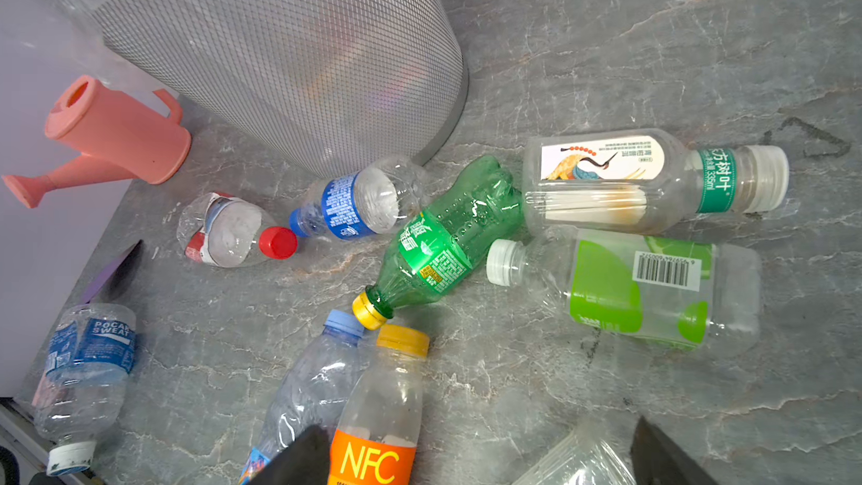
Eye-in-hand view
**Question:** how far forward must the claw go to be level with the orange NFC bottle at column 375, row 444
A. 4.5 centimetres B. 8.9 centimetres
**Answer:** B

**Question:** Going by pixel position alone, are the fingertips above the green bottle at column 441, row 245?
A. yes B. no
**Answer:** B

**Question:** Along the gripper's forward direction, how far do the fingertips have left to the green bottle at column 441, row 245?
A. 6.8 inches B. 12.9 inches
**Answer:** A

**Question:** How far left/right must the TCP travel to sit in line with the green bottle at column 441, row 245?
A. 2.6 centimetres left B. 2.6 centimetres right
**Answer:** A

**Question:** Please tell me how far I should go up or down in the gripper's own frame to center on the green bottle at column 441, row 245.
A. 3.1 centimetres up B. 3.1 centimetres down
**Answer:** B

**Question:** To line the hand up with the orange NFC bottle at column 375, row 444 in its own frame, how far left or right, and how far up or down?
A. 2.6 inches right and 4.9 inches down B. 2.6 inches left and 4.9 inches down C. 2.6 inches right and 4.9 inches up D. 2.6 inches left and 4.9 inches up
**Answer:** B

